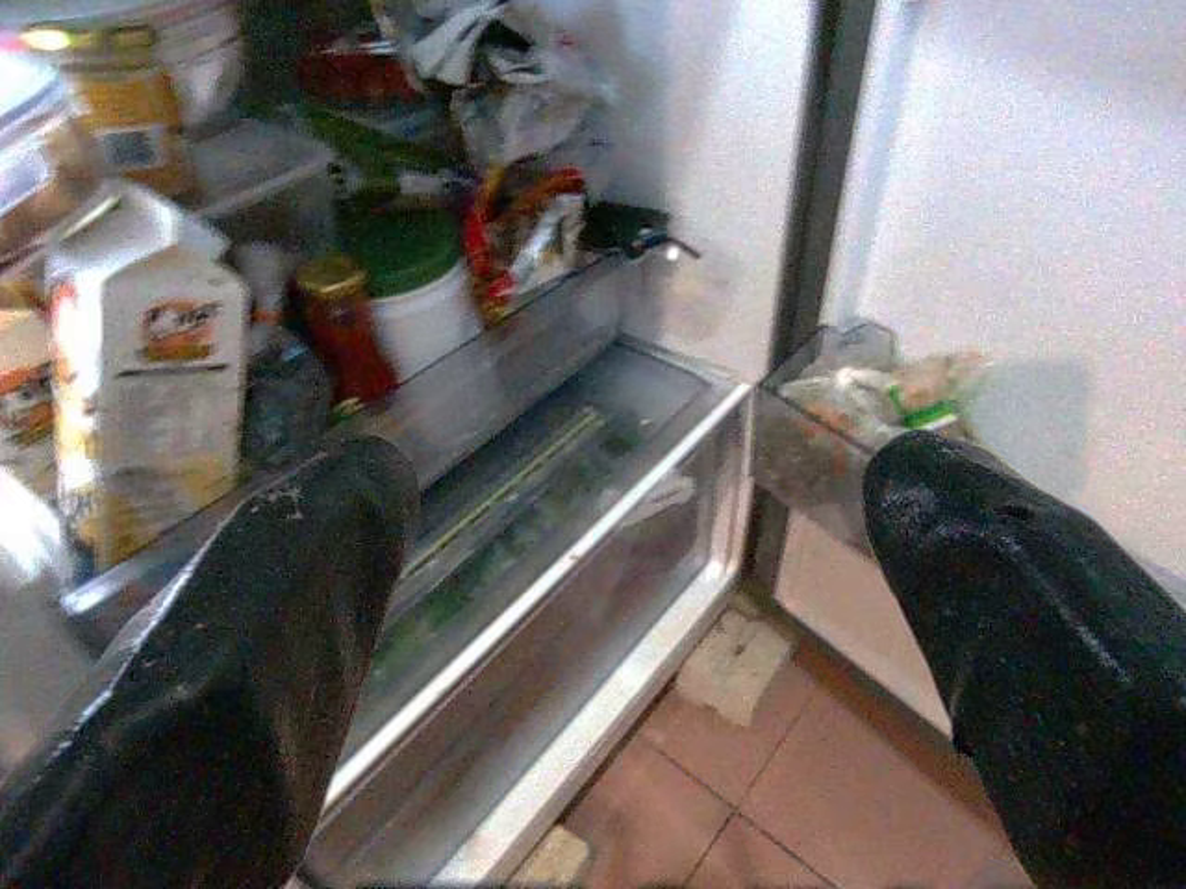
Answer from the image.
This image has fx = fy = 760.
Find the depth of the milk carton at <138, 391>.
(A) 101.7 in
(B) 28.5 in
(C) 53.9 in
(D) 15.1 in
(D) 15.1 in
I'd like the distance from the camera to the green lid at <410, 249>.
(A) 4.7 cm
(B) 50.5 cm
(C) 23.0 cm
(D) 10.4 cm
(B) 50.5 cm
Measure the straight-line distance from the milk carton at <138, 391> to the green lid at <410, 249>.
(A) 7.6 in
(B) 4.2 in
(A) 7.6 in
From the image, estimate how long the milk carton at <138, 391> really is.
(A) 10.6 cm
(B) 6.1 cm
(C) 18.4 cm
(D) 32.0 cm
(C) 18.4 cm
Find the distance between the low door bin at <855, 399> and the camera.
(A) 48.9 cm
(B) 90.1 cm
(A) 48.9 cm
